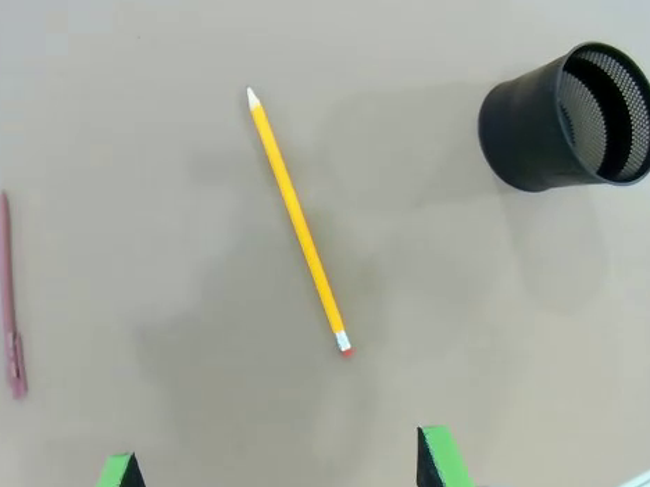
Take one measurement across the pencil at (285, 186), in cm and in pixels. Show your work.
Real size ≈ 18.5 cm
Opposite edges: (248, 87), (348, 355)
Apparent size = √((348 - 248)² + (355 - 87)²) = 286 px
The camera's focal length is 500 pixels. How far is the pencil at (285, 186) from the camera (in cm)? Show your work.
Depth = focal length · real size / apparent size = 500 · 18.5 / 286 = 32.3 cm
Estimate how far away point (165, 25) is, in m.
0.292
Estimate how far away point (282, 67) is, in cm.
30.1
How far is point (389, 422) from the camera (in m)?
0.343
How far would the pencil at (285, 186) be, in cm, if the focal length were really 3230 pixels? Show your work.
Depth = focal length · real size / apparent size = 3230 · 18.5 / 286 = 208.9 cm
